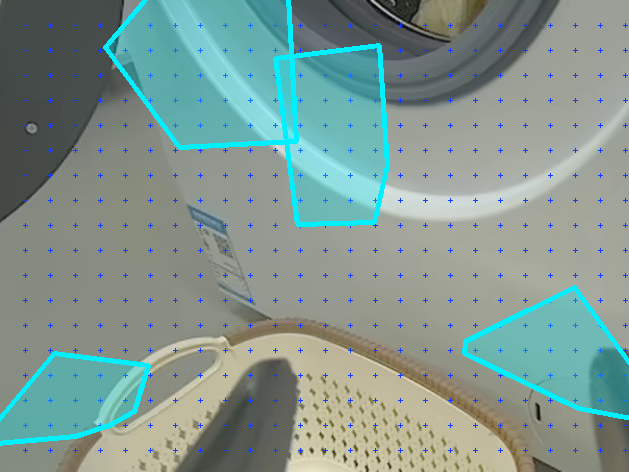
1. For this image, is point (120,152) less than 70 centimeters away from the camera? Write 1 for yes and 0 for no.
0
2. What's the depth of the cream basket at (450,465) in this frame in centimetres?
49.6 centimeters
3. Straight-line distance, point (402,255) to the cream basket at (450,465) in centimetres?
15.2 centimeters
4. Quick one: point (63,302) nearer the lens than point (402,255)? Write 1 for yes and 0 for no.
0
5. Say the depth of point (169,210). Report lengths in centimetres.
105.7 centimeters
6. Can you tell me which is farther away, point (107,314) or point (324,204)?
point (107,314)
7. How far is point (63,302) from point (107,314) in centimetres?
6.8 centimeters
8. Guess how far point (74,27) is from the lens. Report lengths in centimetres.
55.6 centimeters
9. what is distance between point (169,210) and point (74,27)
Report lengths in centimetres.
51.5 centimeters
